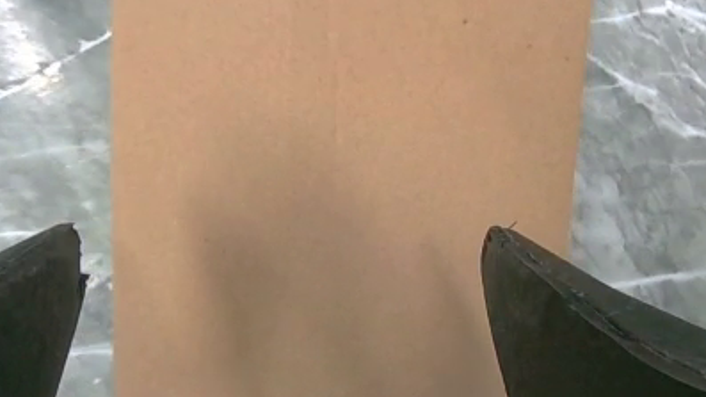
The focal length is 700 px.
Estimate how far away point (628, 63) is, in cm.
26.6
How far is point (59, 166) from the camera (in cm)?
25.9
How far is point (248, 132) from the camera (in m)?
0.207
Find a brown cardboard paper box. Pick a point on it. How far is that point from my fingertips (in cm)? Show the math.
Where the fingertips would meet: at (279, 243), depth ≈ 14.9 cm
Brown cardboard paper box: at (349, 61), depth ≈ 20.6 cm
Forward = object depth − fingertip depth = 20.6 − 14.9 = 5.7 cm
Right of the fingertips ≈ 1.8 cm
Down from the fingertips ≈ -4.6 cm
Distance = √(forward² + right² + down²) = √(5.7² + 1.8² + (-4.6)²) = 7.5 cm
